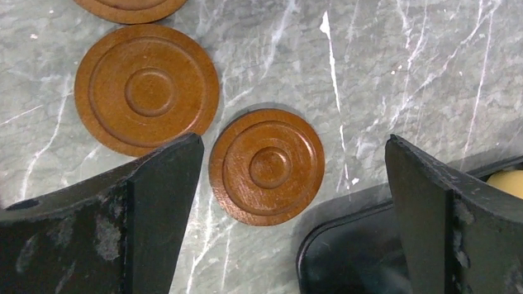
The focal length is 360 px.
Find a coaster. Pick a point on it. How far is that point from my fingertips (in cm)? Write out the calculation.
Where the fingertips would meet: at (291, 140), depth: about 14.9 cm
Coaster: at (148, 85), depth: about 29.3 cm
Forward = object depth - fingertip depth = 29.3 - 14.9 = 14.4 cm
Right of the fingertips: about -12.4 cm
Down from the fingertips: about -2.8 cm
Total distance = sqrt(forward^2 + right^2 + down^2) = sqrt(14.4^2 + (-12.4)^2 + (-2.8)^2) = 19.2 cm
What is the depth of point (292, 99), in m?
0.345
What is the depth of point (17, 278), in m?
0.056
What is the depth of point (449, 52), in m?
0.408
